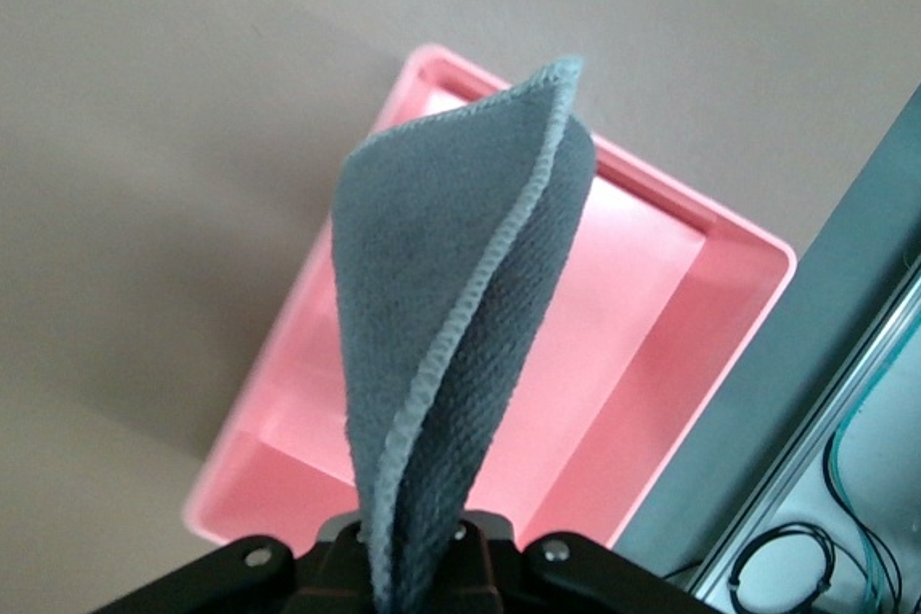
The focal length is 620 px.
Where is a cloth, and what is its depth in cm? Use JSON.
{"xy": [458, 203], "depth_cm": 13.2}
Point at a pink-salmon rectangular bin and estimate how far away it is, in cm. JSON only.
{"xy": [669, 283], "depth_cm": 44.5}
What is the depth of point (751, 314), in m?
0.35
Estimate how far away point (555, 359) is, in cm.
45.4
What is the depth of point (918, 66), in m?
0.42
